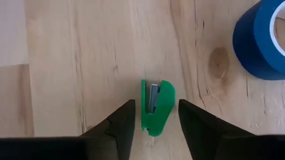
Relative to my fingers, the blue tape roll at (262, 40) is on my right.
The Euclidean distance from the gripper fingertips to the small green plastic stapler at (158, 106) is 0.004 meters.
